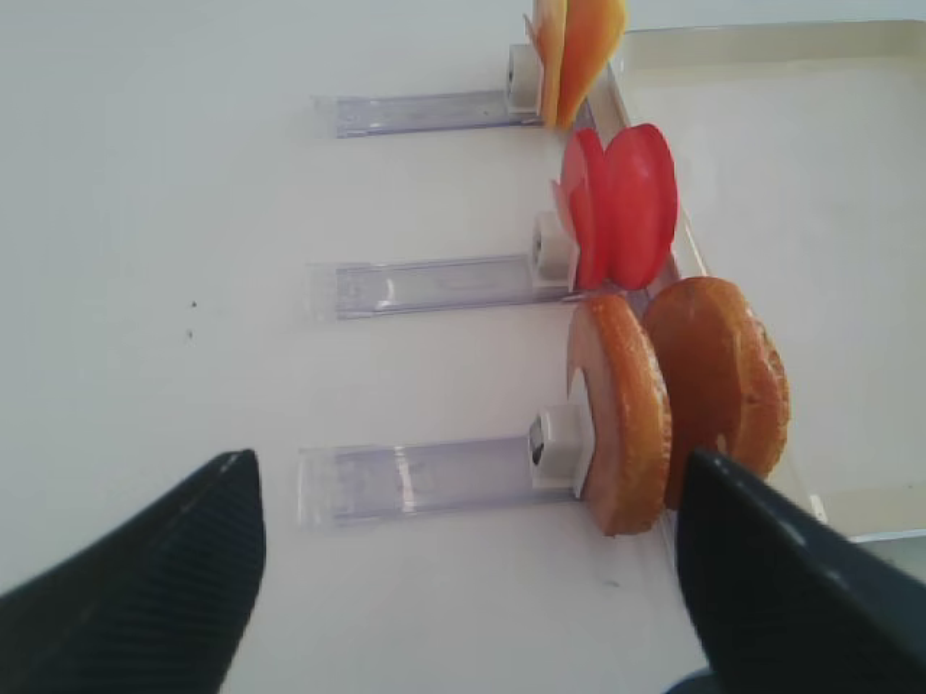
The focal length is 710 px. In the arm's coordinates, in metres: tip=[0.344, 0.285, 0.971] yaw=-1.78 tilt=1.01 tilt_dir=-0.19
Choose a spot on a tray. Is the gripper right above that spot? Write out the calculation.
Tray: at (789, 122)
Spot straight below the gripper: (485, 686)
Error right in the image ≈ 0.213 m
Error up in the image ≈ 0.336 m
Image right, in the arm's axes = (cos(yaw), sin(yaw)) = (cos(-1.78), sin(-1.78)) = (-0.208, -0.978)
Image up, in the arm's axes = (-sin(yaw), cos(yaw)) = (0.978, -0.208)
Move = error right × image right + error up × image up = 0.213 × (-0.208, -0.978) + 0.336 × (0.978, -0.208) = (0.284, -0.278) m
Target = tip + move = (0.344, 0.285) + (0.284, -0.278) = (0.628, 0.007) m
Length of the move = √(0.284² + (-0.278)²) = 0.397 m
Lined up (within 0.02 m)? 0.397 ≥ 0.02, so no
